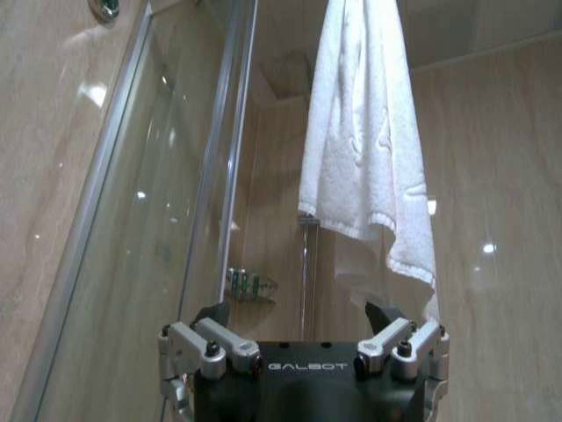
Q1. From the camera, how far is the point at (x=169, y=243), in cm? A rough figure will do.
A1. From where the picture was taken, the point at (x=169, y=243) is about 67 centimetres away.

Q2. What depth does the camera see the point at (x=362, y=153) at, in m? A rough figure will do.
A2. The distance from the camera to the point at (x=362, y=153) is 0.62 metres.

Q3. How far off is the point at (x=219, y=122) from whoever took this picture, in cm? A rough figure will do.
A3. In this image, the depth of the point at (x=219, y=122) is roughly 72 centimetres.

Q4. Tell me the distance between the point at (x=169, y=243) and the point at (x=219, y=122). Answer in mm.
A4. The vector from the point at (x=169, y=243) to the point at (x=219, y=122) has a length of 250 millimetres.

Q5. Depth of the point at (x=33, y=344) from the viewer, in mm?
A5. The point at (x=33, y=344) lies at roughly 667 millimetres from the camera.

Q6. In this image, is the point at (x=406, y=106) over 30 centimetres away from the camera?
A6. Yes.

